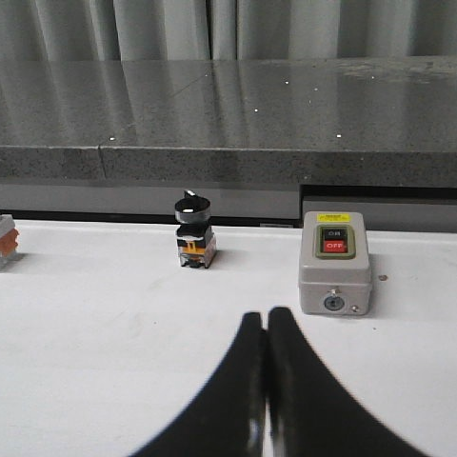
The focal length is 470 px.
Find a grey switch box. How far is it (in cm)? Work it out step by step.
Location: (335, 261)
Edge pixels: (299, 263), (370, 263)
Span in pixels = 370 - 299 = 71 px
Physical span ≈ 5.7 cm
Depth = focal length × physical span / span in pixels = 470 × 5.7 / 71 = 37.7 cm
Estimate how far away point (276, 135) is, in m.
0.540
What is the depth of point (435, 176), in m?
0.476
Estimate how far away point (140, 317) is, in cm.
40.7
